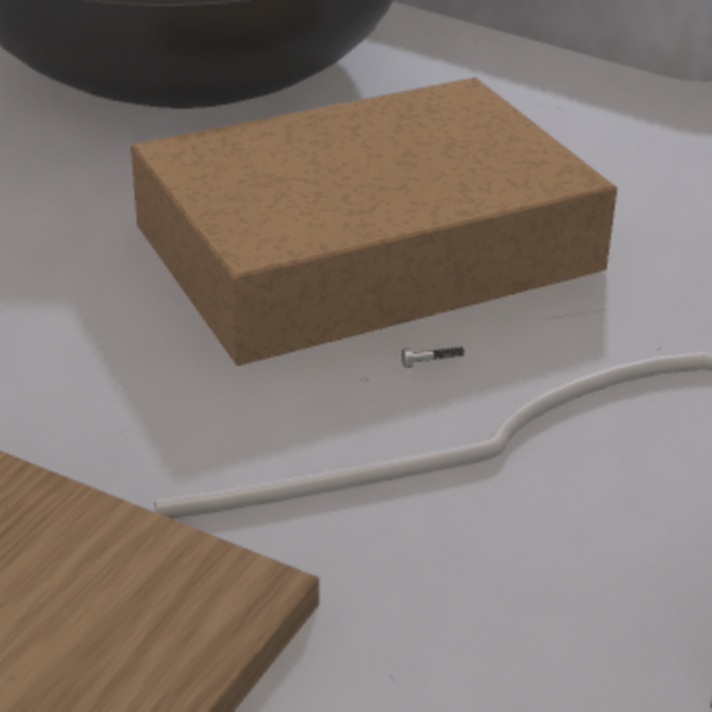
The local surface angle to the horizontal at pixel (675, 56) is 90°.
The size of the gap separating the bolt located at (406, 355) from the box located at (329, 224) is 0.6 in.
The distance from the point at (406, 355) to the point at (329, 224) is 1.8 in.
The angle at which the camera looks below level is 35°.
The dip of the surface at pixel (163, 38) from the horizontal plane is 83°.
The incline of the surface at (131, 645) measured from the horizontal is 0°.
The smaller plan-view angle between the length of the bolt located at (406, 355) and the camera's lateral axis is 13°.
